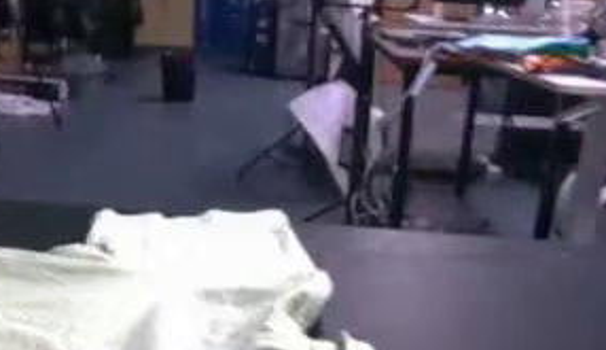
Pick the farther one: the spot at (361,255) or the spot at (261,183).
The spot at (261,183).
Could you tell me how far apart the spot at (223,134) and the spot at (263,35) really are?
~8.6 ft.
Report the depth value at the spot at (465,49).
~6.4 ft.
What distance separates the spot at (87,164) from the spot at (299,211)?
~4.1 ft.
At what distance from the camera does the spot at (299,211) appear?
~10.0 ft.
